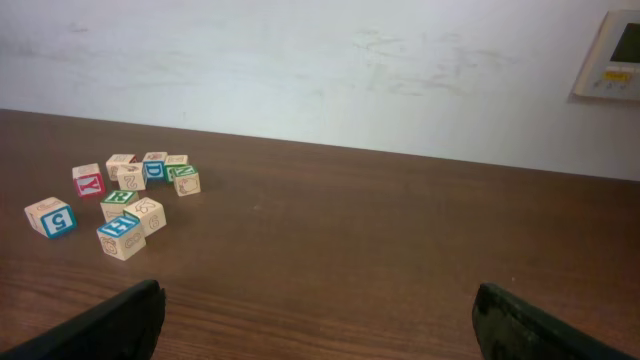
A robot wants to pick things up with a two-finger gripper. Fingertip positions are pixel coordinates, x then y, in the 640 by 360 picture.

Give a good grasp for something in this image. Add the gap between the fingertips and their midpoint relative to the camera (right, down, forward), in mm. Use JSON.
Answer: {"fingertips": [[25, 238], [78, 212]], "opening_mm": 56, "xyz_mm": [-301, 52, 367]}

